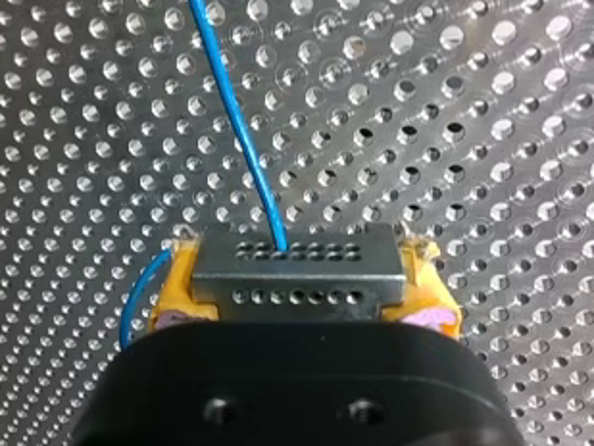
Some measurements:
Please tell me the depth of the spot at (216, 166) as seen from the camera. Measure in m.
0.294 meters

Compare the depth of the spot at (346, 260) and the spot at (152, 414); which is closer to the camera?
The spot at (152, 414)

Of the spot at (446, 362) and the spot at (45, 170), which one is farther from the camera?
The spot at (45, 170)

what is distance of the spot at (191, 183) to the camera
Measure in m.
0.303 meters

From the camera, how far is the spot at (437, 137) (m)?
0.256 meters

